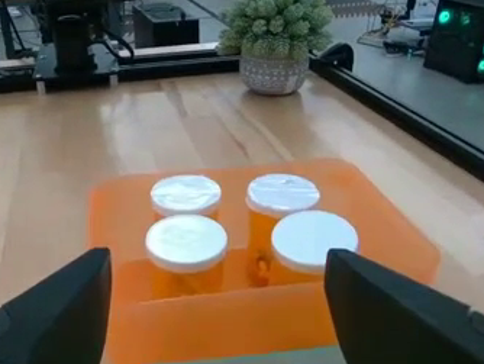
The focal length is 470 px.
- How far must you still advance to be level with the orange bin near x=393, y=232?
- 5.9 inches from the fingertips.
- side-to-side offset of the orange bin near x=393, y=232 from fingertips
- 4.5 inches right.
